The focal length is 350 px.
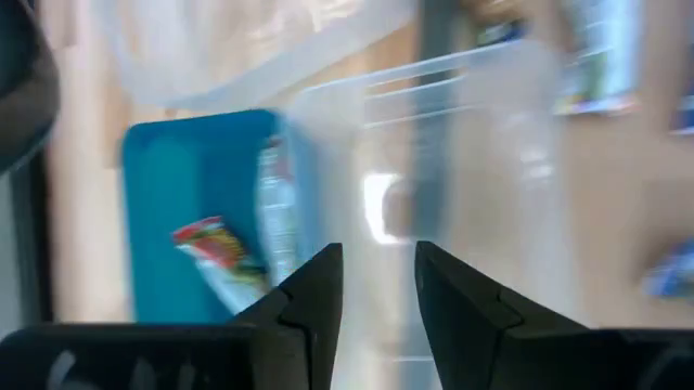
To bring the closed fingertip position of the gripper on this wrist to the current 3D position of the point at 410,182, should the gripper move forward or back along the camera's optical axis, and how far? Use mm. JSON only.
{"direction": "forward", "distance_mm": 144}

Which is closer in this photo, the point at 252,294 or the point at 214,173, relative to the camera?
the point at 252,294

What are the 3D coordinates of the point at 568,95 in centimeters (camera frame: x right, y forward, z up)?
(13.6, 21.6, 6.4)

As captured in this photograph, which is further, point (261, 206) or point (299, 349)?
point (261, 206)

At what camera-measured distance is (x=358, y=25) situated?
258mm

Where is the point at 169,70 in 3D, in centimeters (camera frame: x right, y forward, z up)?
(-15.6, 30.1, 11.0)

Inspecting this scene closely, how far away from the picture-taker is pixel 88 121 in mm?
324

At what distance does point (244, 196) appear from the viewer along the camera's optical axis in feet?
0.94

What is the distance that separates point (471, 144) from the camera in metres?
0.24

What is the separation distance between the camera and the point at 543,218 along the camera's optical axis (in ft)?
0.77

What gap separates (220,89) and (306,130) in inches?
3.36

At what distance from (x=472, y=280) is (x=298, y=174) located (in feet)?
0.67

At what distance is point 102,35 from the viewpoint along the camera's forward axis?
0.32 metres

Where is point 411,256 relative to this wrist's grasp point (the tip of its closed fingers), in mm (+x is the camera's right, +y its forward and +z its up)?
(35, 146, -23)

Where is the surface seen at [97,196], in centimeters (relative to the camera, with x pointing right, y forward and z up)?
(-23.7, 32.6, 0.2)

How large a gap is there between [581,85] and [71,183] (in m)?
0.43

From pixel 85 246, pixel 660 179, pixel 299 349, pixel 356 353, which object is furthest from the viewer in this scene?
pixel 85 246

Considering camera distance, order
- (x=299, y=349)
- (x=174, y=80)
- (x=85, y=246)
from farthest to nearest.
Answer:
1. (x=85, y=246)
2. (x=174, y=80)
3. (x=299, y=349)

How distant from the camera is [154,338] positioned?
0.114ft

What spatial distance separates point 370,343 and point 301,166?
0.14m

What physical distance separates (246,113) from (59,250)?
27.2 centimetres

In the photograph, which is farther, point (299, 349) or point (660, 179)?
point (660, 179)

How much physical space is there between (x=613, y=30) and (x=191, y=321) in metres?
0.35

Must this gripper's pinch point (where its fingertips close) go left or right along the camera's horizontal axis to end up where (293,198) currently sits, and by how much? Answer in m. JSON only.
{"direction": "left", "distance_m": 0.049}

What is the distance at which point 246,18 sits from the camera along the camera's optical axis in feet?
0.93

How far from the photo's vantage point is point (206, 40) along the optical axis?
0.959 feet

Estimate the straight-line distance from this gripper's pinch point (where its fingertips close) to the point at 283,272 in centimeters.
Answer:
15.0
